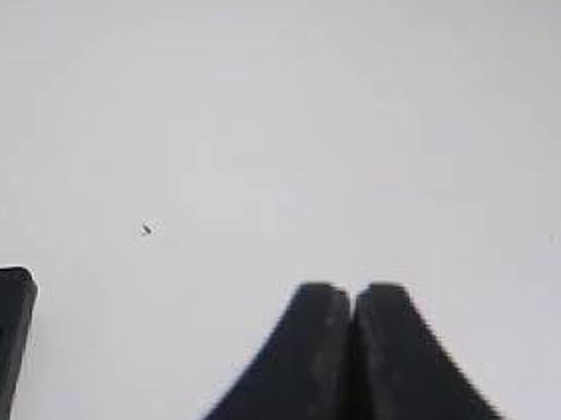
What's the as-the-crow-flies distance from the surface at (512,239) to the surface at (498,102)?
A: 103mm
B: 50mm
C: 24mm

A

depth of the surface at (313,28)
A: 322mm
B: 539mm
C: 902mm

B

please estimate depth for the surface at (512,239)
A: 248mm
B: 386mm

B

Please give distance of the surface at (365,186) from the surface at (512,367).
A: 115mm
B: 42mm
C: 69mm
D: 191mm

A

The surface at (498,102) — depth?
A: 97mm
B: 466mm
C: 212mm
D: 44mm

B

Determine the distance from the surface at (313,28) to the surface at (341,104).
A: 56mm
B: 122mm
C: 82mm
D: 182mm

C

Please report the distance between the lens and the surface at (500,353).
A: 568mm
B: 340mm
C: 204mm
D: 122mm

B

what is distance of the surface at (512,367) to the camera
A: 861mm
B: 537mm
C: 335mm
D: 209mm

C

